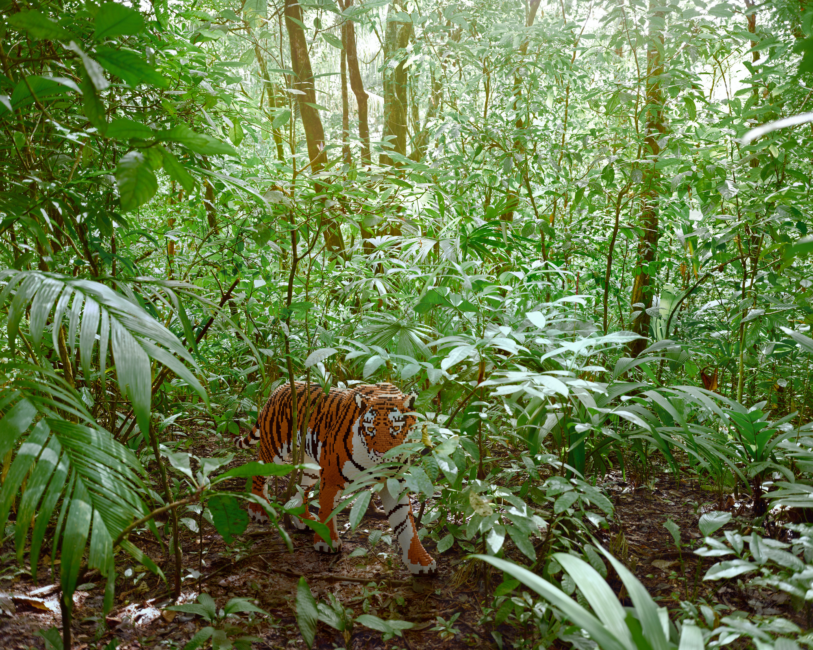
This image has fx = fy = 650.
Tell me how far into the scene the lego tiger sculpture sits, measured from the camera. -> 10.5 feet.
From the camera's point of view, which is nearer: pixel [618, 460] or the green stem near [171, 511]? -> The green stem near [171, 511].
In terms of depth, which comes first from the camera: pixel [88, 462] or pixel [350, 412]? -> Pixel [88, 462].
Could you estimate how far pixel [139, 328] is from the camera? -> 6.7 feet.
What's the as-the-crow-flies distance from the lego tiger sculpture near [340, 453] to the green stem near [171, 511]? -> 2.7 feet.
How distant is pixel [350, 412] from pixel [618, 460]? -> 6.5 feet.
